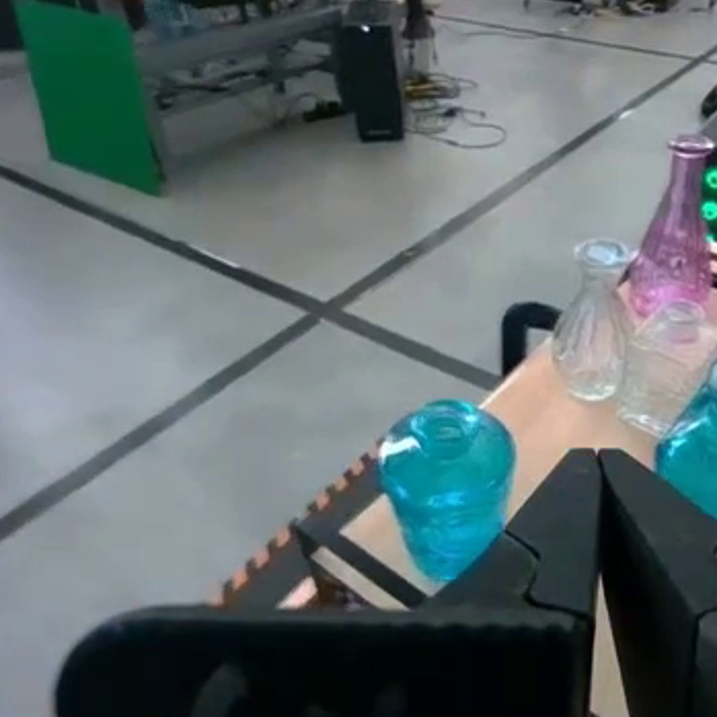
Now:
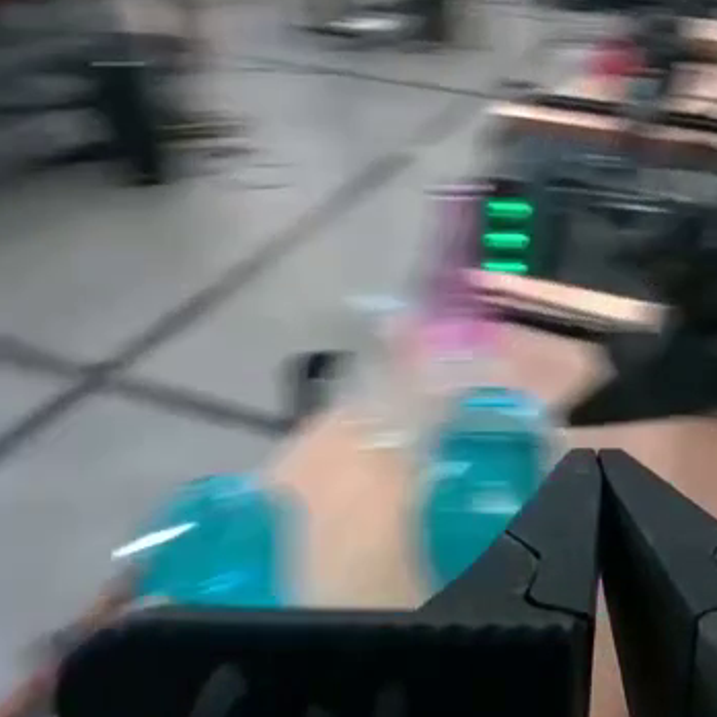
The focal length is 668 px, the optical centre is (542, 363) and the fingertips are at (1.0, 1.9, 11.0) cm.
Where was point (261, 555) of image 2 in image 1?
[489, 479]
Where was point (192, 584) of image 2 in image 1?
[417, 498]
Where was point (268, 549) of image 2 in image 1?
[497, 474]
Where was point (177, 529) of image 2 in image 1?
[408, 443]
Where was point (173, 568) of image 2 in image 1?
[402, 480]
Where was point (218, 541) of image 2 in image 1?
[449, 461]
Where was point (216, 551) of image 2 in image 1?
[446, 470]
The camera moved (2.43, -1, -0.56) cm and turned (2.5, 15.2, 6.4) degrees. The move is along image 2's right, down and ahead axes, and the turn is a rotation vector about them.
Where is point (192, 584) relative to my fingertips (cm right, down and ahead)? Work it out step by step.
Match in image 1: (417, 498)
Lens distortion: too large to triangulate
Depth by eye: about 29.1 cm
Right of the camera: about -15.4 cm
Down from the camera: about 9.8 cm
Offset = (right, down, depth) - fingertips = (-15.4, 9.8, 29.1) - (1.0, 1.9, 11.0) = (-16.4, 7.9, 18.1) cm
Is that point where the fingertips would close? no
